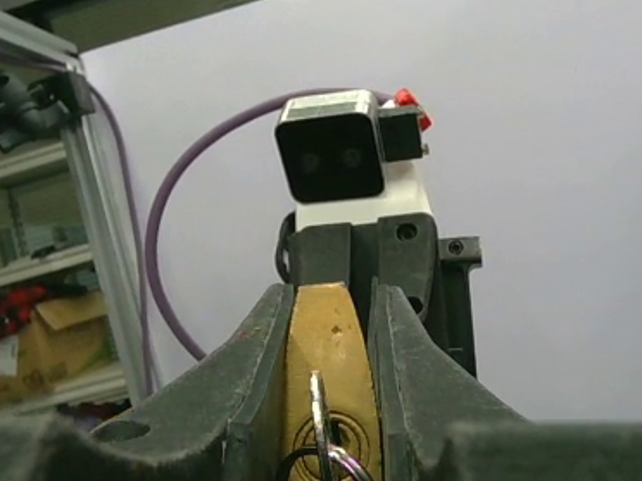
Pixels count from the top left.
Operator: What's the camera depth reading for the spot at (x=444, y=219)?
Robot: It's about 66.9 centimeters away.
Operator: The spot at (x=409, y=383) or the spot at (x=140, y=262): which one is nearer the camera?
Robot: The spot at (x=409, y=383), it seems.
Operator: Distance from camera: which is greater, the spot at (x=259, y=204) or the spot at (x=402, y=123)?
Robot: The spot at (x=259, y=204) is the farther one.
